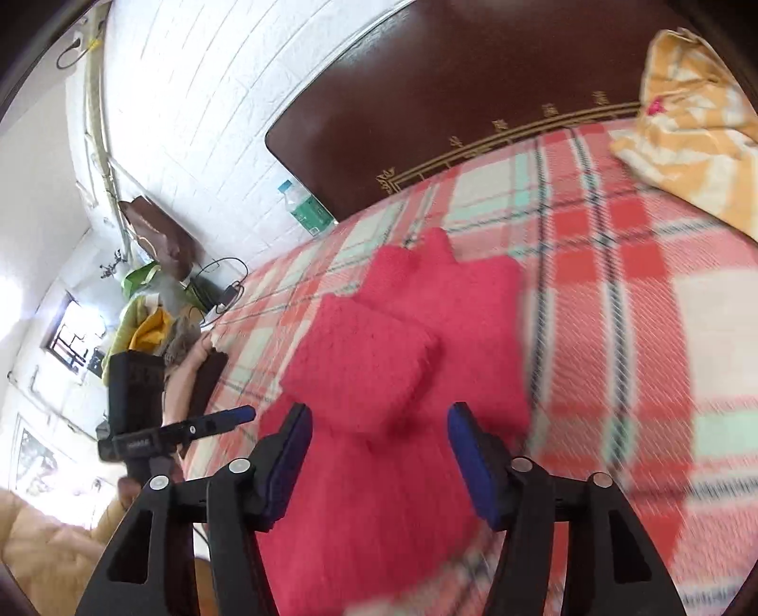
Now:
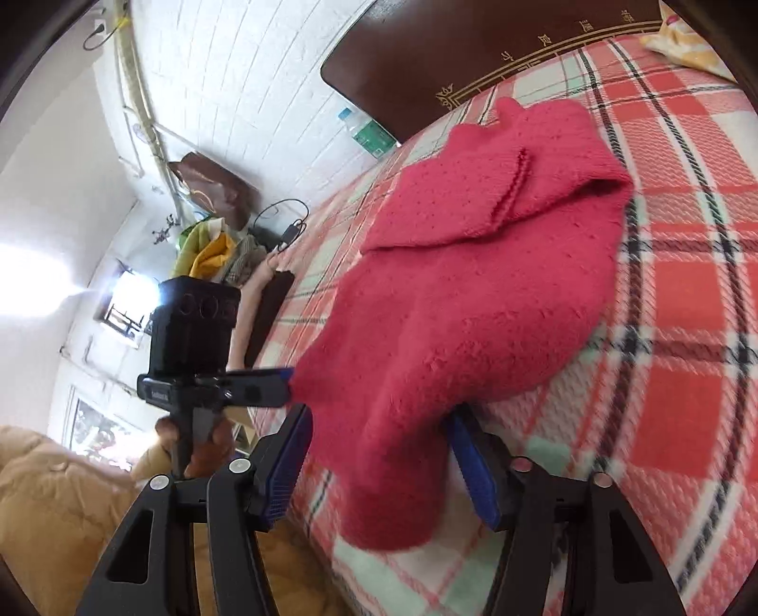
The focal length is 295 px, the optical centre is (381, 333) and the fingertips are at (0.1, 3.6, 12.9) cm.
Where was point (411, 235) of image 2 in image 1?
[319, 403]
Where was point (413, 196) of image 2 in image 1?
[326, 349]
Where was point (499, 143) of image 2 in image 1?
[415, 301]
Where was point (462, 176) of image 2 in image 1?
[367, 343]
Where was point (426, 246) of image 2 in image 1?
[331, 425]
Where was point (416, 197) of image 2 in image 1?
[328, 352]
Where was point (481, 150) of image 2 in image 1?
[395, 307]
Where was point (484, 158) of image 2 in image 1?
[390, 329]
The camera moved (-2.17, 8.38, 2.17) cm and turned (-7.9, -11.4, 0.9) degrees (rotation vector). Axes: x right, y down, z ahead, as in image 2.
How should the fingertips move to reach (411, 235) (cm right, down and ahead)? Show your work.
Match in image 1: (319, 403)
Lens distortion: small
Without the rotation = (319, 403) rotated by (7.9, 11.4, -0.9) degrees = (380, 360)
Parallax in y = 360 - 235 = 125 px
Pixels from centre = 360 - 333 = 27 px
Depth = (focal length · move down - pixels from centre · move ahead) / parallax = (295 · 8.38 - 27 · 2.17) / 125 = (2472.1 - 58.59) / 125 = 2413.51 / 125 = 19.3 cm
Right of the camera ≈ 2.0 cm
Down from the camera ≈ -6.7 cm
Offset = (right, down, depth) - fingertips = (2.0, -6.7, 19.3) - (0.1, 3.6, 12.9) = (1.9, -10.3, 6.4) cm
Between the fingers? no
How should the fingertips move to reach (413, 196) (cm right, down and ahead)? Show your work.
Match in image 1: (326, 349)
Lens distortion: too large to triangulate
Estimated depth ≈ 20.8 cm
Right of the camera ≈ 2.4 cm
Down from the camera ≈ -10.5 cm
Offset = (right, down, depth) - fingertips = (2.4, -10.5, 20.8) - (0.1, 3.6, 12.9) = (2.3, -14.1, 7.9) cm
Between the fingers? no
